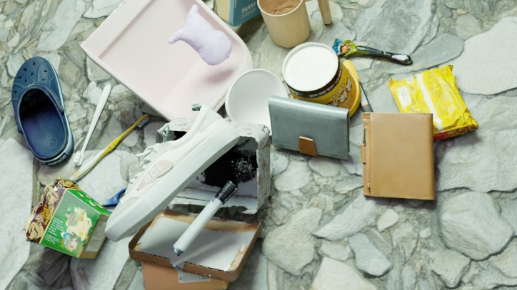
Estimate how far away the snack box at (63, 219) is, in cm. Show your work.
Edges: (36, 206), (106, 239)
True span across the view ≈ 12.9 cm
Span in pixels = sqrt((106 - 36)^2 + (239 - 206)^2) = 77 px
Focal length ≈ 660 px
Distance from the camera = focal length * true span / span in pixels = 660 * 12.9 / 77 = 110.6 cm
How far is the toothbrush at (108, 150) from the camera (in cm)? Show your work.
Edges: (71, 181), (149, 114)
True span across the view ≈ 18.9 cm
Span in pixels = sqrt((149 - 71)^2 + (181 - 114)^2) = 103 px
Distance from the camera = focal length * true span / span in pixels = 660 * 18.9 / 103 = 121.1 cm
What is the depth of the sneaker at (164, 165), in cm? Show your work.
Edges: (105, 233), (229, 121)
True span across the view ≈ 24.4 cm
Span in pixels = sqrt((229 - 105)^2 + (233 - 121)^2) = 167 px
Distance from the camera = focal length * true span / span in pixels = 660 * 24.4 / 167 = 96.4 cm
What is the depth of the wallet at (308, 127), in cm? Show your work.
Edges: (270, 120), (349, 135)
True span across the view ≈ 13.0 cm
Span in pixels = sqrt((349 - 270)^2 + (135 - 120)^2) = 80 px
Distance from the camera = focal length * true span / span in pixels = 660 * 13.0 / 80 = 107.2 cm
